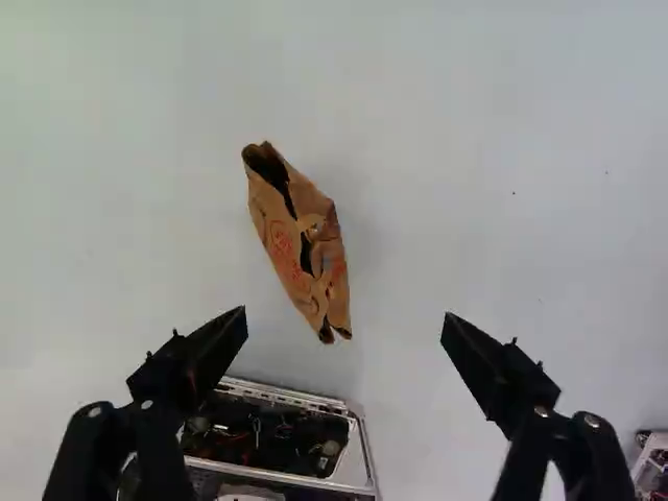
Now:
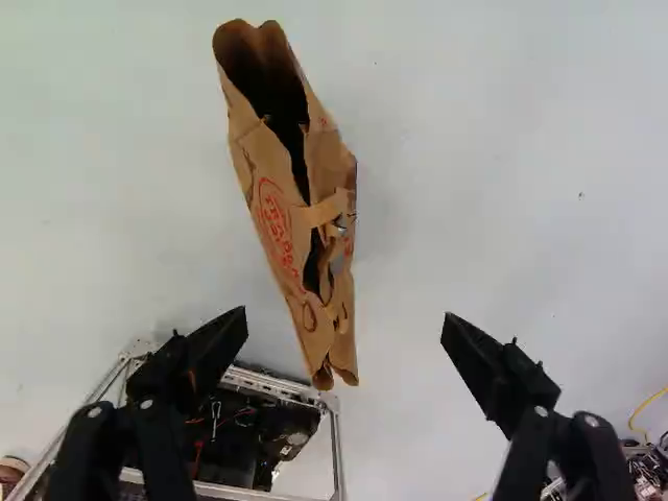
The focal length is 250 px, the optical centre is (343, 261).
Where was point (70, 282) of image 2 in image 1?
[141, 329]
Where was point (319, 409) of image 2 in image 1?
[347, 418]
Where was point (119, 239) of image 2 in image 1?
[178, 289]
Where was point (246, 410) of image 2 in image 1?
[283, 426]
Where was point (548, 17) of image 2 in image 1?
[439, 90]
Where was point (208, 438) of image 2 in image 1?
[252, 450]
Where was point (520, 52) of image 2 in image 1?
[427, 115]
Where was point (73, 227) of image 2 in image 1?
[146, 285]
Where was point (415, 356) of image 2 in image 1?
[424, 357]
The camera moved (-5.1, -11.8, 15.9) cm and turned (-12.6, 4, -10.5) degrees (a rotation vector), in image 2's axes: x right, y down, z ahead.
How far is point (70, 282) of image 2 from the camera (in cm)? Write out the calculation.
Same point in image 1: (141, 329)
Lens distortion: too large to triangulate
Depth ~ 53.7 cm
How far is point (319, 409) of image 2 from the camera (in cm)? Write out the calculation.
Same point in image 1: (347, 418)
Lens distortion: small
Corrected for the turn = (347, 418) rotated by (12.6, -4, 10.5) degrees = (309, 347)
Parallax in y = 347 - 409 = -62 px
Pixels from centre = 347 - 261 = 86 px
Depth = (focal length * move down - pixels from centre * move ahead) / parallax = (250 * (-11.8) - 86 * 15.9) / (-62) = (-2950 - 1367.4) / (-62) = -4317.4 / (-62) = 69.6 cm
